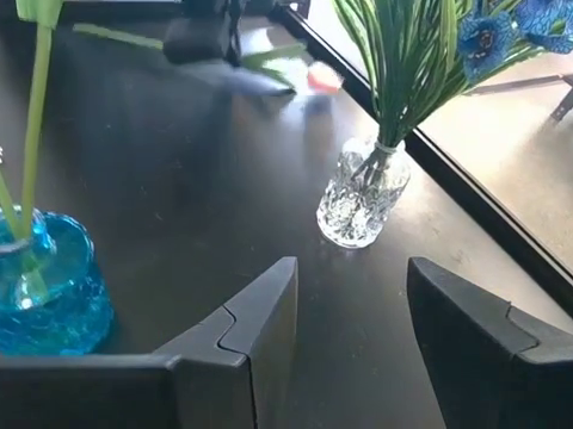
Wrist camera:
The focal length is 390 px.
[request] If you slide a sheet of paper down over the printed photo from its top edge, which of the green stem seen at 29,196 or the blue vase seen at 25,284 gets hidden first?
[reply] The green stem
[request] In a left-right flipped copy of this image, is the gripper to the left or right of the green stem seen at 29,196?
[reply] Left
[request] Would shifting the gripper to the right, as the camera sees it, shrink its sideways misalignment with the green stem seen at 29,196?
[reply] No
